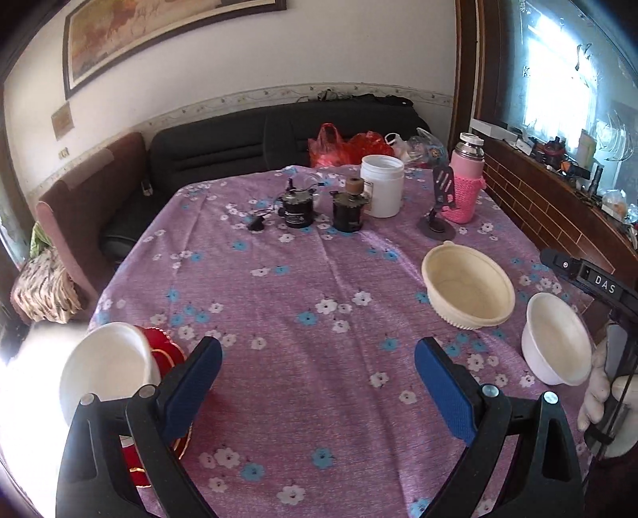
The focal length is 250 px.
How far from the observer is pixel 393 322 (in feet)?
0.980

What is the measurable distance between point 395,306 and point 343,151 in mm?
959

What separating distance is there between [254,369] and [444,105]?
2034 mm

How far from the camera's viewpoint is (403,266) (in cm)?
36.9

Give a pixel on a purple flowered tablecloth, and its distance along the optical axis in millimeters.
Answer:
(319, 279), 355 millimeters

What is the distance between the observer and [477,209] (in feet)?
1.598

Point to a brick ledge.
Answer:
[558, 207]

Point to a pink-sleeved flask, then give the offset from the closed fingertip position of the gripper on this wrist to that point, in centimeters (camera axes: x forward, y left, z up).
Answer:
[465, 183], offset (25.8, -28.0, 19.7)

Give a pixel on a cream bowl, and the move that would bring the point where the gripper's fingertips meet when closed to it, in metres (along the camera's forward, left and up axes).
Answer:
(469,291), offset (0.195, -0.231, 0.000)

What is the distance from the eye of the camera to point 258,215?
1.627ft

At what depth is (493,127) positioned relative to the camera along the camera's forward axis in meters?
0.861

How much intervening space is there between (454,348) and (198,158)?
5.180ft

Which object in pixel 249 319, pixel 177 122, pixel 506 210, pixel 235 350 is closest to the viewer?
pixel 235 350

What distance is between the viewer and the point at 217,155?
4.224ft

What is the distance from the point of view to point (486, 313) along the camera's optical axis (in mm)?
291

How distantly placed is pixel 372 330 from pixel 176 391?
0.258 metres

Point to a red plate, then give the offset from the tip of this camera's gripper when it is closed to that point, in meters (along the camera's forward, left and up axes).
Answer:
(166, 357), offset (0.103, 0.179, -0.069)

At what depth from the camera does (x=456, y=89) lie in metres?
1.096

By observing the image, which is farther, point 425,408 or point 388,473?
point 425,408

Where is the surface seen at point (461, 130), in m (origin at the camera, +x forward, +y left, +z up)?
(1.265, -0.968, 0.938)

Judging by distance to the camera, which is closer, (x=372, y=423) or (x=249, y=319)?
(x=372, y=423)

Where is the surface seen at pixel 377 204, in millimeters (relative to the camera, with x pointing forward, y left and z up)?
(450, -111, 123)

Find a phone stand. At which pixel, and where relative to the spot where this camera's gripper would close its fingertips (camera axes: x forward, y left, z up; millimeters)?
(439, 207), offset (267, -219, 146)
